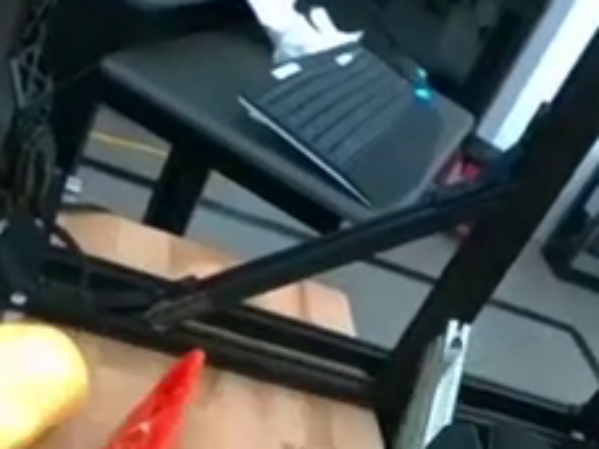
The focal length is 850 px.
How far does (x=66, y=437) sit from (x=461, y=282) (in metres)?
0.329

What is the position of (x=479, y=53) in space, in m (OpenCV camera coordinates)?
(0.760, -0.708, 3.577)

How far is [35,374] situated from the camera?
0.546m

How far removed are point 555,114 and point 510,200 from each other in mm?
76

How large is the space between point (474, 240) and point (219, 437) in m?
0.255

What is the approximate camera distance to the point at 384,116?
4.089 feet

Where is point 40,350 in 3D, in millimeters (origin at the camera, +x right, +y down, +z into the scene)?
(-161, 81, 555)

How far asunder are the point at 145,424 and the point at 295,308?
11.95 inches

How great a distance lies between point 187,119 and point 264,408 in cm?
44.0

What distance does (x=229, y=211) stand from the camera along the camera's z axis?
7.445 feet

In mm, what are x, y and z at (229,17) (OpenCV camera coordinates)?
(-87, -273, 1188)

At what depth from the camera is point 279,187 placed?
1.016 metres

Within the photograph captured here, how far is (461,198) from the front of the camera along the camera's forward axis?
67.5cm

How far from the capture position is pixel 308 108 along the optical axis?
1.119 metres

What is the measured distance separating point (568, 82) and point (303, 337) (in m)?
0.324

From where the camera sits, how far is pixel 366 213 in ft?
3.187

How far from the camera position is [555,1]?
131.85 inches

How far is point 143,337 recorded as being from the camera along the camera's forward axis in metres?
0.700
